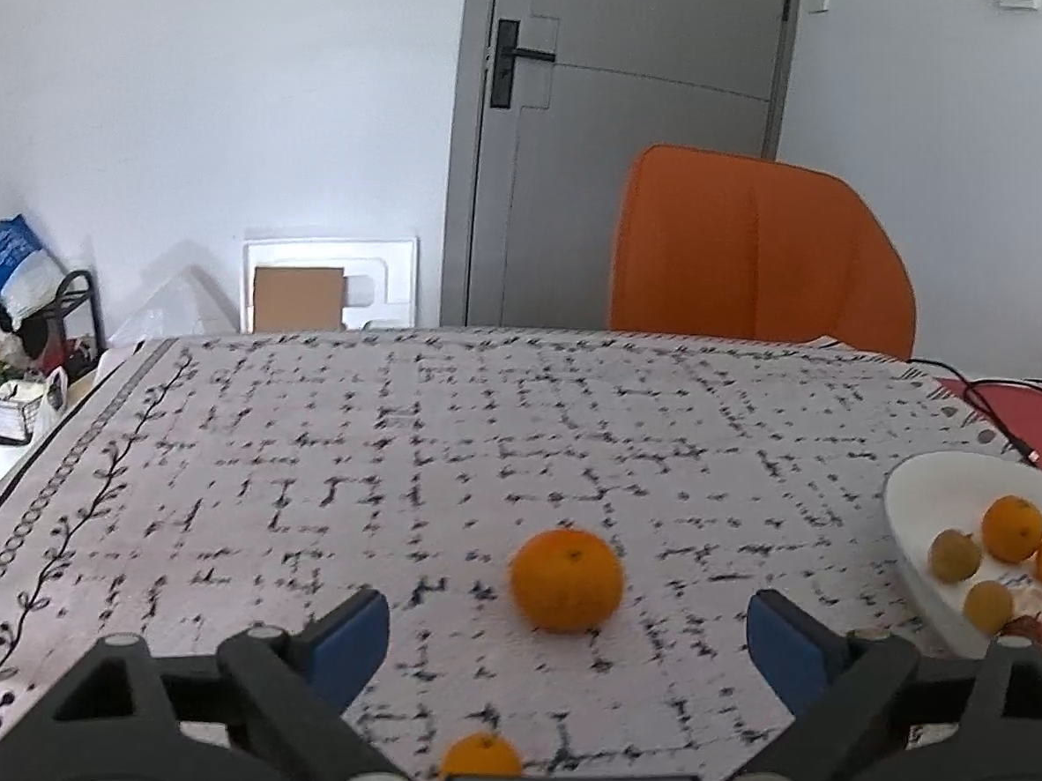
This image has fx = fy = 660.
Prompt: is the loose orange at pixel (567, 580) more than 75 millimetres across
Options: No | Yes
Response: No

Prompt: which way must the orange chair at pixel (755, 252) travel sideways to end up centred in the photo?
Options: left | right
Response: left

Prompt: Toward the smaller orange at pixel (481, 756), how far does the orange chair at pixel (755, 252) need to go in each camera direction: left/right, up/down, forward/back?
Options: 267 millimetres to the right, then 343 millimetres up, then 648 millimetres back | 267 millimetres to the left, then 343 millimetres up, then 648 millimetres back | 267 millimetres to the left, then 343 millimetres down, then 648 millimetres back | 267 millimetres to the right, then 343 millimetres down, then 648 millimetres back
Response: 267 millimetres to the left, then 343 millimetres down, then 648 millimetres back

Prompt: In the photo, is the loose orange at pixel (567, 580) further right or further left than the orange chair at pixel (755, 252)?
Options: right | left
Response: left

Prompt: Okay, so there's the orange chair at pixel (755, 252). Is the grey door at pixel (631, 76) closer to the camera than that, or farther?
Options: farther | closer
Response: farther

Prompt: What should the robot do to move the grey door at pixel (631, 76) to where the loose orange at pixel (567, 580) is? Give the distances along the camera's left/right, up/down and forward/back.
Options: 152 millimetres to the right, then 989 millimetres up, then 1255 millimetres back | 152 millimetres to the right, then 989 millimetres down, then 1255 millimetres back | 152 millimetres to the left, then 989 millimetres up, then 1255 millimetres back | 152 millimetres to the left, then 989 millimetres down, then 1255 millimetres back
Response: 152 millimetres to the left, then 989 millimetres down, then 1255 millimetres back

